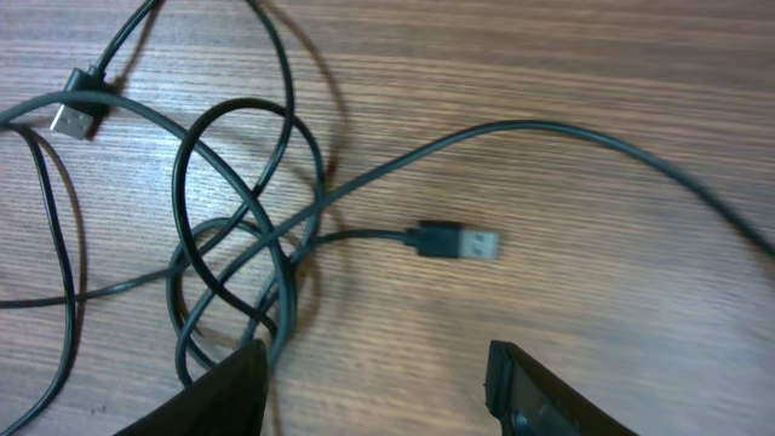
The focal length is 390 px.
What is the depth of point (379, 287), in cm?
16.1
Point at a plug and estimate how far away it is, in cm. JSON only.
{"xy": [445, 240], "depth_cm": 15.4}
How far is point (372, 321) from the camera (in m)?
0.161
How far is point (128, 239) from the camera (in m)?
0.175
